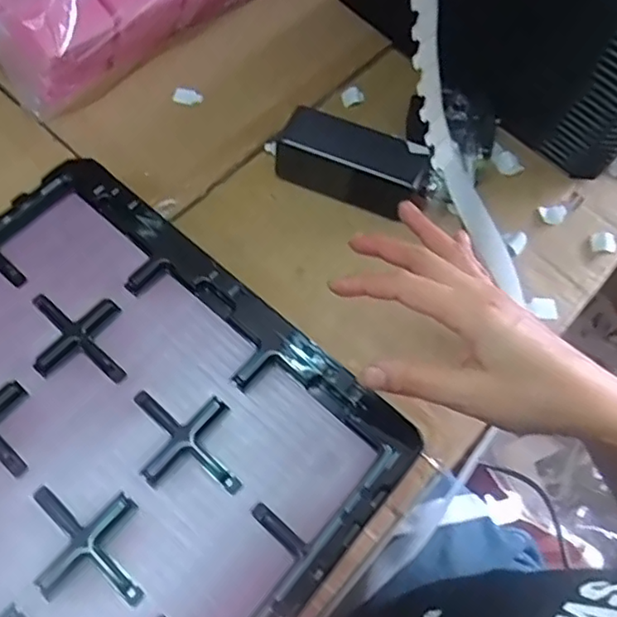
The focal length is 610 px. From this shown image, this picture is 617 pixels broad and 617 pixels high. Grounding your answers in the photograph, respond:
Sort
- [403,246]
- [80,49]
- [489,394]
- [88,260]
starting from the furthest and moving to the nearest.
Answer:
[80,49] > [88,260] > [403,246] > [489,394]

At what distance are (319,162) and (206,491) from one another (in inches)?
11.50

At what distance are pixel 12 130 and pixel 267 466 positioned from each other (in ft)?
1.30

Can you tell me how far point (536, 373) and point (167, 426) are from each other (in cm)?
22.2

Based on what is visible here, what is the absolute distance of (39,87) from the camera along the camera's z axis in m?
0.54

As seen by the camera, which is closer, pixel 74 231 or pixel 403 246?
pixel 403 246

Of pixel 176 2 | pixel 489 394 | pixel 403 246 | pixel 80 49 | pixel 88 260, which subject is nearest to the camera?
pixel 489 394

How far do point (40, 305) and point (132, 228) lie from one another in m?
0.09

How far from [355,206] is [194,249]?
176 mm

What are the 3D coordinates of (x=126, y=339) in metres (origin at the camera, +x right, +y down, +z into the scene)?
(-0.127, 0.021, 0.415)

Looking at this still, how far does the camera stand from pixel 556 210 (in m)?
0.56

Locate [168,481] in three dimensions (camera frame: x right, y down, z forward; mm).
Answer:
(-88, 106, 378)

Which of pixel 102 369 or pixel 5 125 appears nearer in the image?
pixel 102 369

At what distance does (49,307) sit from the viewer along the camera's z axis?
0.42 meters

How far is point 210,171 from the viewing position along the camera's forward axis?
1.849 feet

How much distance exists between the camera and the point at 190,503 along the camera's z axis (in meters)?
0.38

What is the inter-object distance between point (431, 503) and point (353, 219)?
0.848 ft

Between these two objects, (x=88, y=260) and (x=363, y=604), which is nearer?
(x=88, y=260)

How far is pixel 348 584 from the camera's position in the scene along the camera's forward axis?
1.434 feet

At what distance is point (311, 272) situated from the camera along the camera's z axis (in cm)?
52.7

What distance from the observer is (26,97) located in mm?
555

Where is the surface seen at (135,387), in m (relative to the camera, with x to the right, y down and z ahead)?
(-0.116, 0.052, 0.402)

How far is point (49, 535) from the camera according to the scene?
14.13 inches
